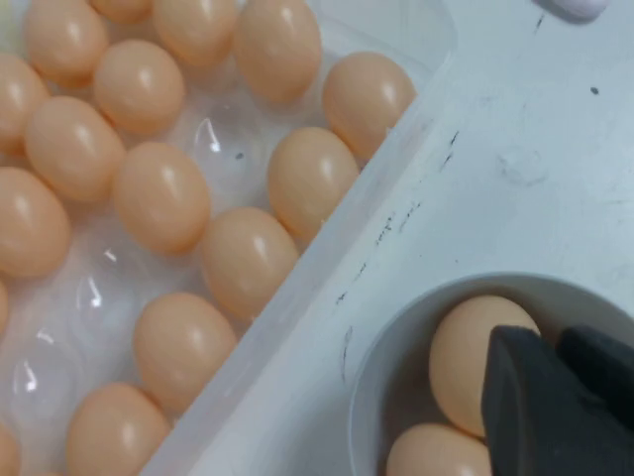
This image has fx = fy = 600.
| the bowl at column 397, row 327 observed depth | 23.2 centimeters |
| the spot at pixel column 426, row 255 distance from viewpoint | 29.0 centimeters |
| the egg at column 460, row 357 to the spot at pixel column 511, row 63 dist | 17.0 centimeters |
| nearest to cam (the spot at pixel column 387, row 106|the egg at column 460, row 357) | the egg at column 460, row 357 |
